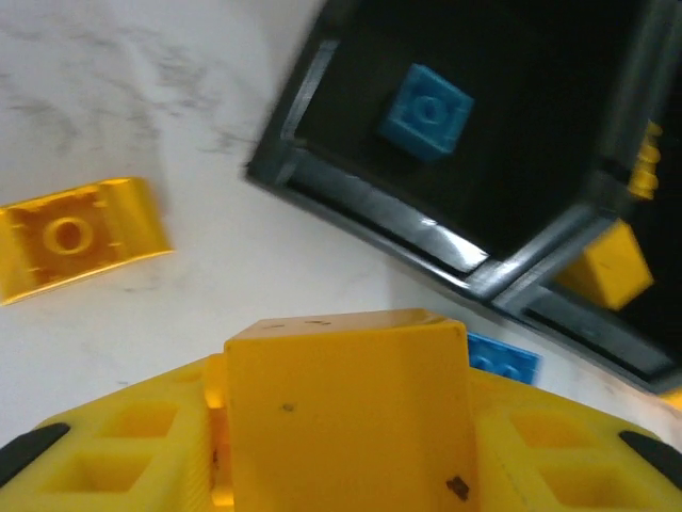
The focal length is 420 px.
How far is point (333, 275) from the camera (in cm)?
20.0
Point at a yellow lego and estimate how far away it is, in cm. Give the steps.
Pixel: (69, 235)
Opposite edges: (60, 192), (87, 275)
Apparent size = √((87 - 60)² + (275 - 192)²) = 87 px
Physical size ≈ 3.2 cm
Depth = focal length · physical size / apparent size = 420 · 3.2 / 87 = 15.4 cm
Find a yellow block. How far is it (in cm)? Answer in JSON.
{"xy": [610, 274], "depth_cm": 20.8}
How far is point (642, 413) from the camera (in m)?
0.253
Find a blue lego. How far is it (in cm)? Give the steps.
Pixel: (429, 112)
Opposite edges: (409, 153), (446, 81)
Apparent size = √((446 - 409)² + (153 - 81)²) = 81 px
Physical size ≈ 3.7 cm
Depth = focal length · physical size / apparent size = 420 · 3.7 / 81 = 19.2 cm
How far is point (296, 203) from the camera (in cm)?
16.8
